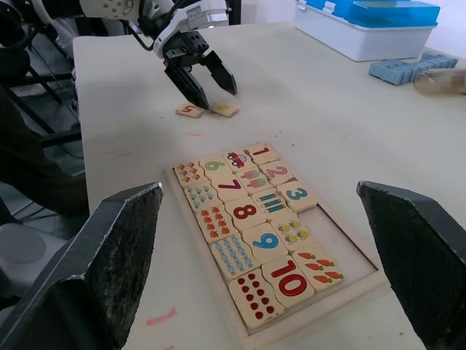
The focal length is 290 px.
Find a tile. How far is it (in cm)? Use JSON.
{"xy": [253, 294], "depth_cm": 19.9}
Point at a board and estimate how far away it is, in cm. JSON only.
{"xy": [317, 226], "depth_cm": 25.1}
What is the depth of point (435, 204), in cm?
7.2
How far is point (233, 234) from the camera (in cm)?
24.0
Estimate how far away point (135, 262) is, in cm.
7.7
